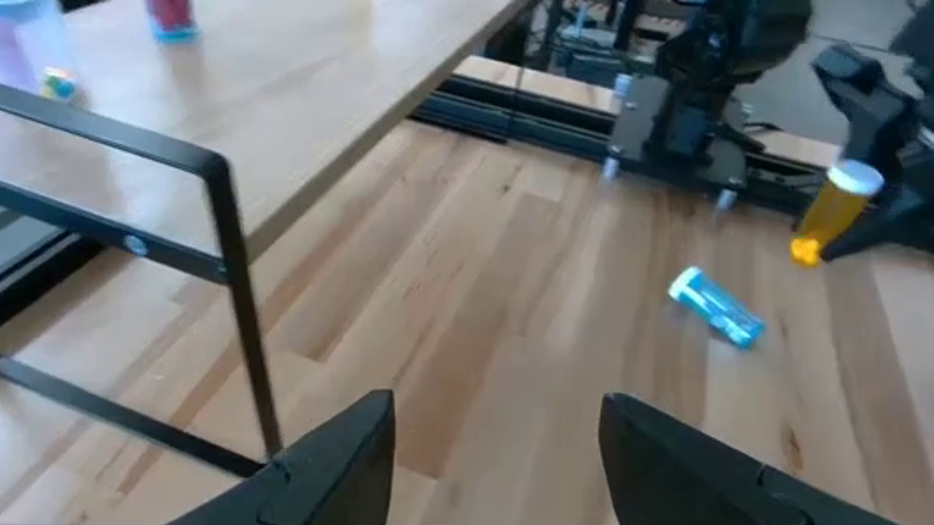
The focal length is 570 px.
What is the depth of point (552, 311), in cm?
39.2
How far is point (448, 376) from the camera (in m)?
0.341
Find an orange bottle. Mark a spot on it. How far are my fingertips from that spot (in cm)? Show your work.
Where the fingertips would meet: at (509, 420), depth ≈ 11.0 cm
Orange bottle: at (833, 209), depth ≈ 30.7 cm
Ahead = object depth - fingertip depth = 30.7 - 11.0 = 19.7 cm
Right of the fingertips ≈ 19.5 cm
Down from the fingertips ≈ -8.0 cm
Straight-line distance = sqrt(ahead^2 + right^2 + down^2) = sqrt(19.7^2 + 19.5^2 + (-8.0)^2) = 28.9 cm
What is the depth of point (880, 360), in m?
0.391
